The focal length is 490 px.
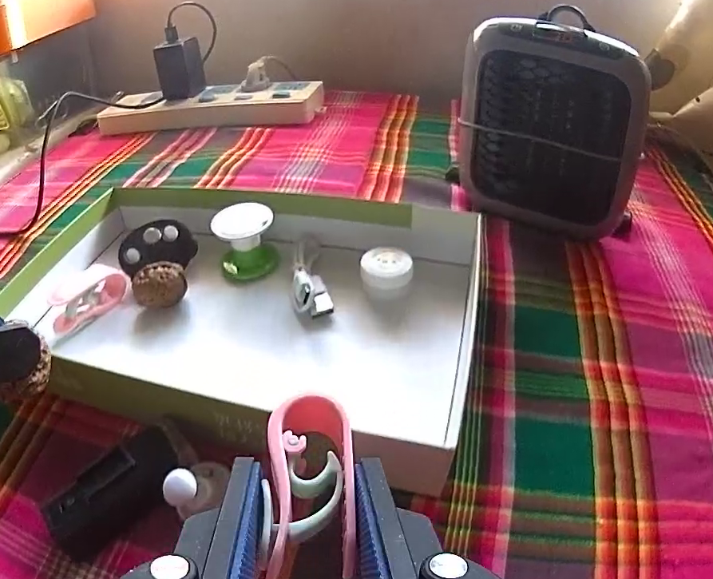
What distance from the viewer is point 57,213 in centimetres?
35.6

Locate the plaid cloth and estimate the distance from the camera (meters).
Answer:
(663, 373), 0.220 meters

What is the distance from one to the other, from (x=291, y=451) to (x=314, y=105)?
0.430 meters

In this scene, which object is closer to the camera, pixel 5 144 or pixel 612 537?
pixel 612 537

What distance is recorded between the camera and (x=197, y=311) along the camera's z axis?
9.94 inches

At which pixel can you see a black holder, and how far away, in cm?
(110,489), 15.2 cm

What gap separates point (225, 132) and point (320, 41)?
0.673ft

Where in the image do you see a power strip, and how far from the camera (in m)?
(217,106), 0.467 m

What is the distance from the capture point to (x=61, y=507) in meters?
0.146

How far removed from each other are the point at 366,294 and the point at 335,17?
17.36 inches

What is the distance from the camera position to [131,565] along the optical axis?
0.148 meters

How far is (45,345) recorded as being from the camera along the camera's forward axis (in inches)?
5.88

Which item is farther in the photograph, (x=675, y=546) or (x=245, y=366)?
(x=245, y=366)

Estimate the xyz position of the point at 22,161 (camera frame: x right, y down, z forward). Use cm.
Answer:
(-40.0, -17.2, 48.9)

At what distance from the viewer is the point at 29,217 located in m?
0.357

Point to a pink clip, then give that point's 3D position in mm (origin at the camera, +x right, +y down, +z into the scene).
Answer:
(312,410), at (-11, 31, 123)

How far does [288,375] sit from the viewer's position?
218 mm

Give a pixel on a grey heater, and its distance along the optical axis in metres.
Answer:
(552, 122), 0.266 metres

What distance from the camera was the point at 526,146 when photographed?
0.281 m

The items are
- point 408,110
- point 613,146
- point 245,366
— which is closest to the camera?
point 245,366

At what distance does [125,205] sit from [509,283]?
0.252 metres

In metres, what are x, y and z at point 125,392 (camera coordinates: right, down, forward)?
(-0.093, 0.040, 0.181)
